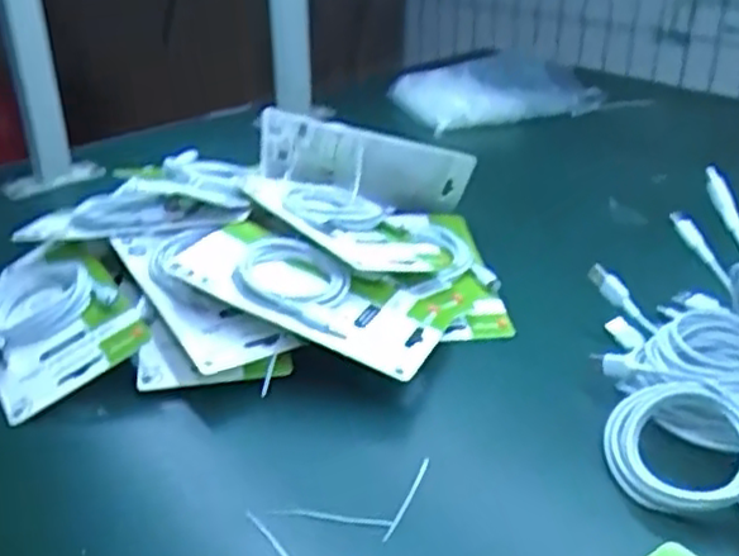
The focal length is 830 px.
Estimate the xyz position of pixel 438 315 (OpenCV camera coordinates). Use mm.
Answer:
(47, 26, 561)

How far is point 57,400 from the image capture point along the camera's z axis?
51.4cm

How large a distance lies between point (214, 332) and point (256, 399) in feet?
0.17

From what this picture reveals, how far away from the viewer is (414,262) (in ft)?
1.88

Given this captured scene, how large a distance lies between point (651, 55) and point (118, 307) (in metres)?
1.24

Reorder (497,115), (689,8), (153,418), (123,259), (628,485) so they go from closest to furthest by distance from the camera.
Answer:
(628,485) → (153,418) → (123,259) → (497,115) → (689,8)

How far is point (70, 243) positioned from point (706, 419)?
451 mm

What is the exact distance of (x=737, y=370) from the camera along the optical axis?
47.6 cm

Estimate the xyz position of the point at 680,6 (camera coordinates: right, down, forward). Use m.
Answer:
(0.546, -0.476, 1.466)

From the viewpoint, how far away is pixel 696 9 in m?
1.45

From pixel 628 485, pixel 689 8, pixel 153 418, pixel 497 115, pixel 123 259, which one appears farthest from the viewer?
pixel 689 8

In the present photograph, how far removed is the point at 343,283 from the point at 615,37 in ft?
3.85

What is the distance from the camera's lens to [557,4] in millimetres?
1632

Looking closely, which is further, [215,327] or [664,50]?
[664,50]

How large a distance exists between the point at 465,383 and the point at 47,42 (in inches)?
85.53

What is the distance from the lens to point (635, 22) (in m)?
1.52

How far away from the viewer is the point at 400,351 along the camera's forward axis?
52.6 cm

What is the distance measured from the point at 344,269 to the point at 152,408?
15.6 centimetres

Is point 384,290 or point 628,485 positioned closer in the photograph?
point 628,485

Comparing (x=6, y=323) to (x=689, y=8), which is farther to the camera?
(x=689, y=8)

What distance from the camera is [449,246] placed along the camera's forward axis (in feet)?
2.12

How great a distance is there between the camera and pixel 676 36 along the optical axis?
148.3 centimetres

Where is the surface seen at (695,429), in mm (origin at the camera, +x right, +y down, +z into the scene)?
(184, 86, 468)
